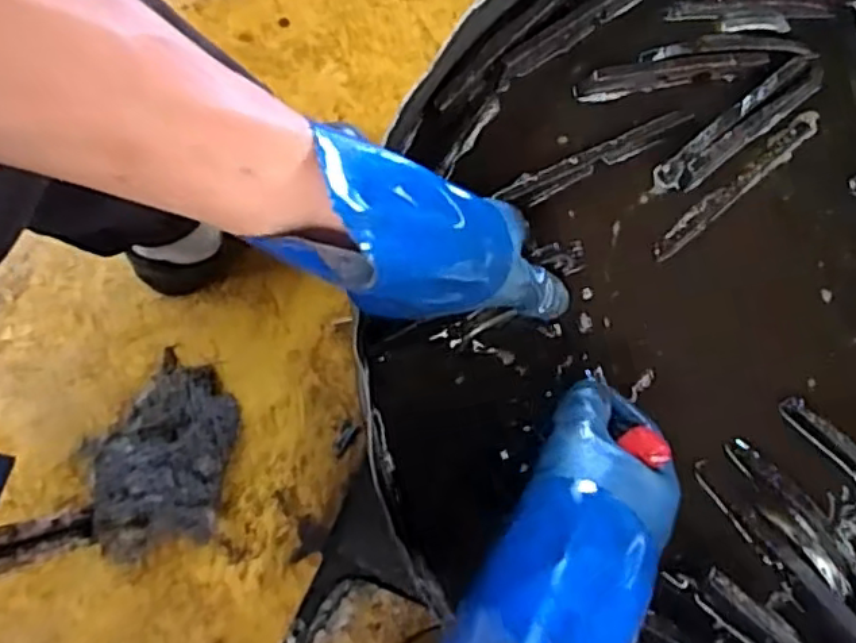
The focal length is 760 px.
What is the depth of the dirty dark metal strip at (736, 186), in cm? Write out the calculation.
Endpoints: (656, 260), (818, 113)
Actual span: about 15.1 cm
Span in pixels = sqrt((818 - 656)^2 + (260 - 113)^2) = 219 px
Distance from the camera = focal length * actual span / span in pixels = 760 * 15.1 / 219 = 52.4 cm
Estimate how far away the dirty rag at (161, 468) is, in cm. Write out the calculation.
Endpoints: (168, 349), (168, 542)
Actual span: about 18.9 cm
Span in pixels = 542 - 349 = 193 px
Distance from the camera = focal length * actual span / span in pixels = 760 * 18.9 / 193 = 74.4 cm
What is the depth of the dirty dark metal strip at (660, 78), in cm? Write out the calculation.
Endpoints: (575, 90), (769, 56)
Actual span: about 13.8 cm
Span in pixels = sqrt((769 - 575)^2 + (90 - 56)^2) = 197 px
Distance from the camera = focal length * actual span / span in pixels = 760 * 13.8 / 197 = 53.2 cm
